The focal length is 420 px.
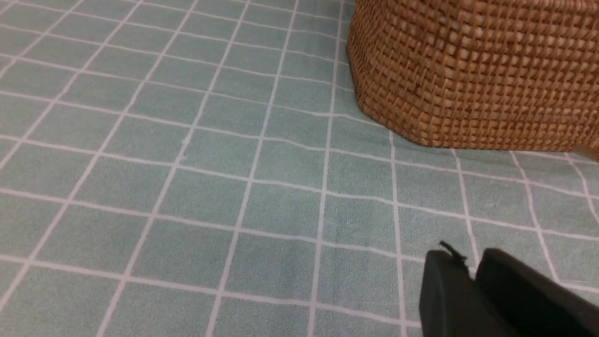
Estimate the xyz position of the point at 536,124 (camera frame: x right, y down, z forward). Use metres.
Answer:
(0.173, -0.037, 0.314)

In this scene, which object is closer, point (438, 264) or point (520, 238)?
point (438, 264)

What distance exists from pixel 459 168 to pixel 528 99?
0.066m

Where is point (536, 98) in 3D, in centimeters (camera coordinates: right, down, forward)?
(16.3, -5.2, 29.6)

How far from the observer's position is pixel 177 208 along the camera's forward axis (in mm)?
249

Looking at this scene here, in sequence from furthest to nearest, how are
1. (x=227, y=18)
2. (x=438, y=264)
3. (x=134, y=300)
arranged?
(x=227, y=18)
(x=134, y=300)
(x=438, y=264)

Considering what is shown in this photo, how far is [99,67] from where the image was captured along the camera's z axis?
33.0 centimetres

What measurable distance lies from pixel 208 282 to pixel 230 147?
10.2cm

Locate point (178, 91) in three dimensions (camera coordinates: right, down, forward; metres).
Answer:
(-0.094, -0.063, 0.324)

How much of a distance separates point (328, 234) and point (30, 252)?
0.158 m

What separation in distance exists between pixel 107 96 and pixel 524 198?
306mm

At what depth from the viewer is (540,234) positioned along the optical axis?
0.278 m

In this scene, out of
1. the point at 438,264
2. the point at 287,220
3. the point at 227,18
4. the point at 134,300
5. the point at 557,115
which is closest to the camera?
the point at 438,264

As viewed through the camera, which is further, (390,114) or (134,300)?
(390,114)

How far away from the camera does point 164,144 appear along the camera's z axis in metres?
0.283

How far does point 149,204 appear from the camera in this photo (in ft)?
0.814

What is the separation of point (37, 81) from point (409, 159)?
27.6 cm

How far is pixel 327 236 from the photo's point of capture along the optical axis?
0.821ft

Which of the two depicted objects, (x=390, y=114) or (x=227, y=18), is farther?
(x=227, y=18)

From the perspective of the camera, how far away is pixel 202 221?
0.245 meters

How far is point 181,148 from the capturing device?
0.283 m

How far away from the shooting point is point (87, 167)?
10.23 inches

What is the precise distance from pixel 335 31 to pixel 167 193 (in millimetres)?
256
